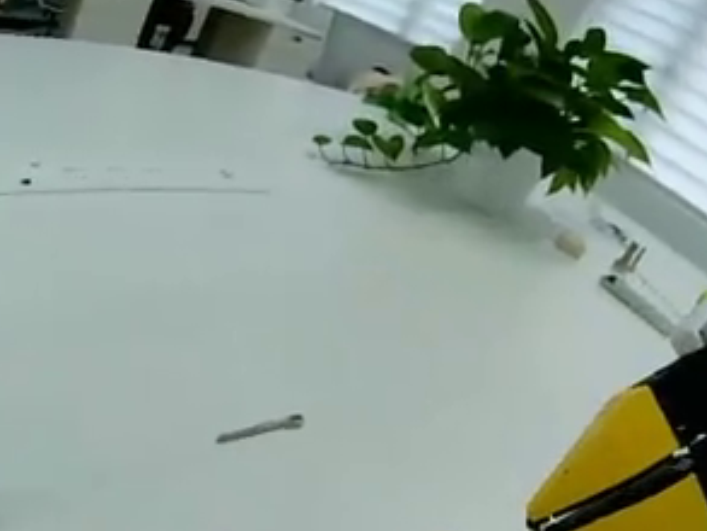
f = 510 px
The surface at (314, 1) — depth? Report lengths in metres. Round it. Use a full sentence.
Along the camera's viewing axis, the surface at (314, 1) is 3.78 metres out.
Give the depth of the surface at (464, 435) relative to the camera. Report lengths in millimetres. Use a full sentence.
The distance from the camera to the surface at (464, 435) is 312 millimetres.
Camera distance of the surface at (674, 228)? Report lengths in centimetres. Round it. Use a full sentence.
The depth of the surface at (674, 228) is 194 centimetres.
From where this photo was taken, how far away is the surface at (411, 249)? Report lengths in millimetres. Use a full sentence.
The surface at (411, 249) is at a depth of 551 millimetres.
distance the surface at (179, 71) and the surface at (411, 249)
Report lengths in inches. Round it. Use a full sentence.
In the real scene, the surface at (179, 71) and the surface at (411, 249) are separated by 23 inches, point to point.
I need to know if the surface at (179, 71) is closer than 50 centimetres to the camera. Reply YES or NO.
NO
